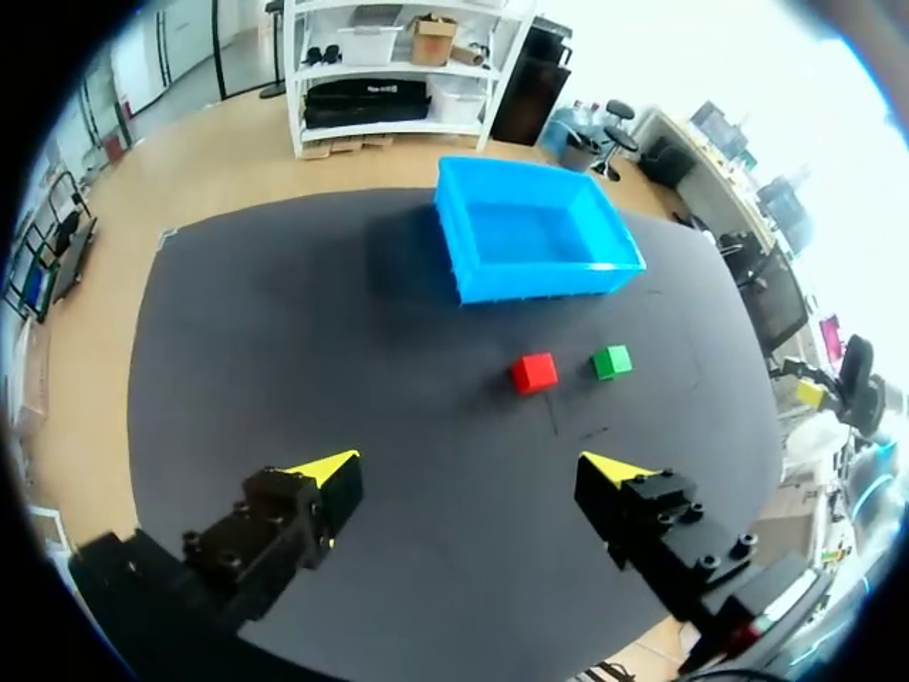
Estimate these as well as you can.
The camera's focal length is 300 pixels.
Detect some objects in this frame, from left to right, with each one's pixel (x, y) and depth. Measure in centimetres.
cardboard box: [352, 142]; 128.9 cm
white metal shelf: [426, 125]; 133.9 cm
clear plastic storage box: [455, 100]; 121.6 cm
blue plastic bin: [512, 229]; 36.1 cm
red cube: [533, 372]; 26.8 cm
green cube: [611, 363]; 29.6 cm
black stool: [618, 139]; 152.9 cm
black office chair: [618, 139]; 152.9 cm

